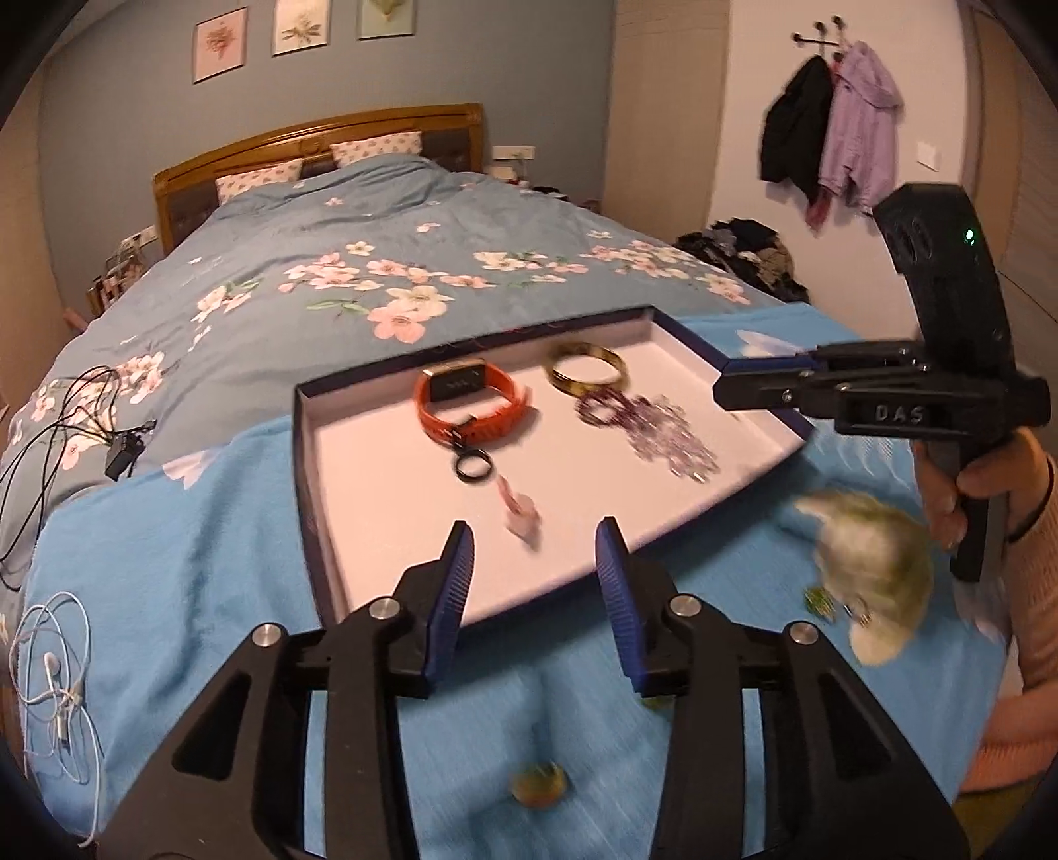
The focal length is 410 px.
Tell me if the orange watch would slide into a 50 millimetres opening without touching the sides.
No.
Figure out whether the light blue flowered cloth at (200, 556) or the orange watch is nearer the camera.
It's the light blue flowered cloth.
